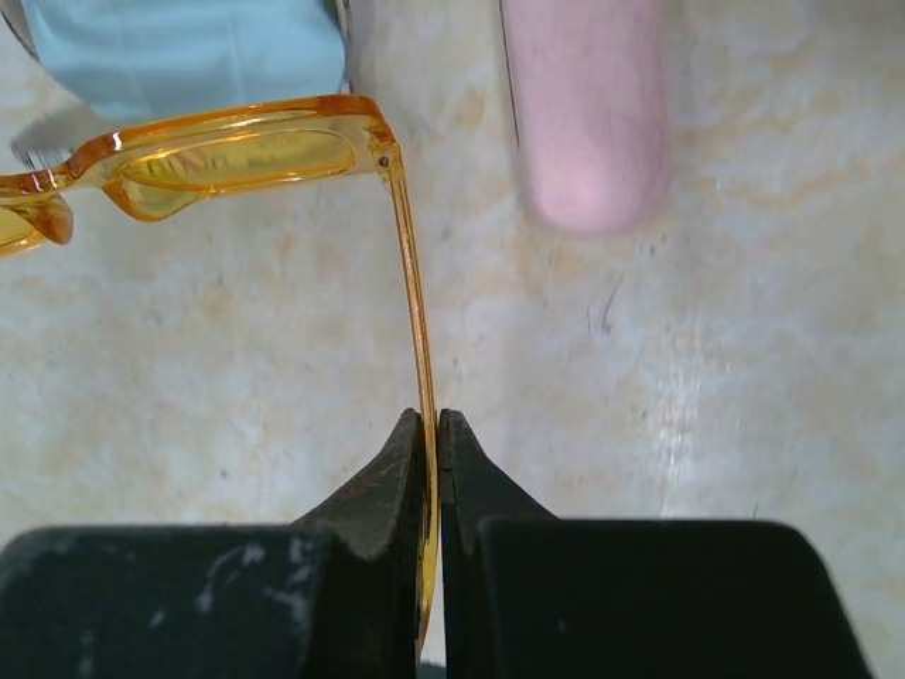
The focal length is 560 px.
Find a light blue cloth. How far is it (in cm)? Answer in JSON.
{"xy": [146, 60], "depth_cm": 25.2}
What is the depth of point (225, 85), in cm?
26.2
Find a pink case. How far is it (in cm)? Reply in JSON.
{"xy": [586, 57], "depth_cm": 21.5}
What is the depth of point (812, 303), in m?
0.243
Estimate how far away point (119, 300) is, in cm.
29.6
